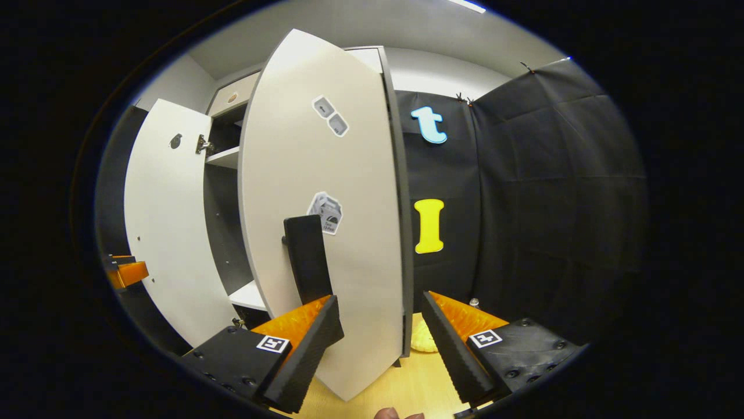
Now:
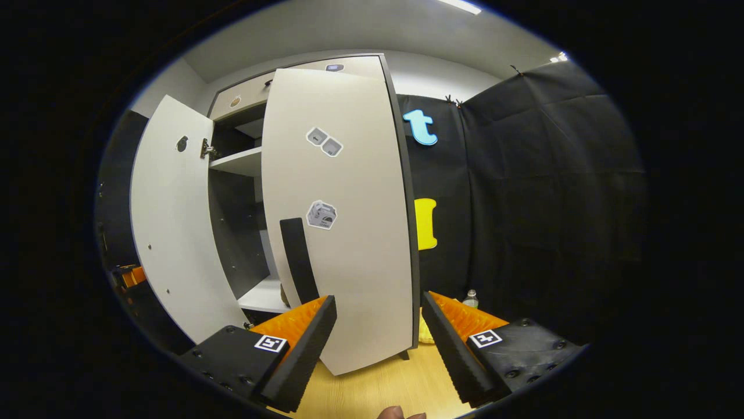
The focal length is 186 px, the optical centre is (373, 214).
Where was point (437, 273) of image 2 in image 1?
[441, 279]
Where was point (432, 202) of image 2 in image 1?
[440, 204]
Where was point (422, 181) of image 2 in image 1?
[428, 181]
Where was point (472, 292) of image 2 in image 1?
[475, 301]
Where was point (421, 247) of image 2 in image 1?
[424, 249]
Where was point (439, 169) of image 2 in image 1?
[448, 168]
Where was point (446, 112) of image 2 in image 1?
[457, 110]
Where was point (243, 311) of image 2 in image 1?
[234, 306]
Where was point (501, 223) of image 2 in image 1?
[511, 228]
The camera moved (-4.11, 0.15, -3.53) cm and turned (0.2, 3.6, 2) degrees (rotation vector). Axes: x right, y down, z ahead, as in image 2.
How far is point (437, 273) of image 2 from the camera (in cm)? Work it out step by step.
Match in image 1: (441, 279)
Lens distortion: too large to triangulate
Estimated depth ≈ 111.9 cm
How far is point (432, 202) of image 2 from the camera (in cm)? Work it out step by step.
Match in image 1: (440, 204)
Lens distortion: small
Corrected for the turn = (440, 204) rotated by (-0.2, -3.6, -2) degrees = (427, 203)
Shift in x = 427 - 432 = -5 px, too small to triangulate
Estimated depth ≈ 107.8 cm
